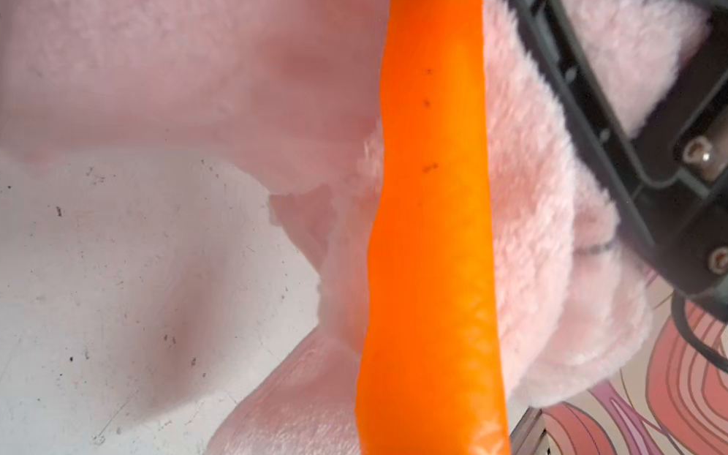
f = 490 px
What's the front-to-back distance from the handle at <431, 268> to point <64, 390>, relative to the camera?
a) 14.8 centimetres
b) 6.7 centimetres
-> a
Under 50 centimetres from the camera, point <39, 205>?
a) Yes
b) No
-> a
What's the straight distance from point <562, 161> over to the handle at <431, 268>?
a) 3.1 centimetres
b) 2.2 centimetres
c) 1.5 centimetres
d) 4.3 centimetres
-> d
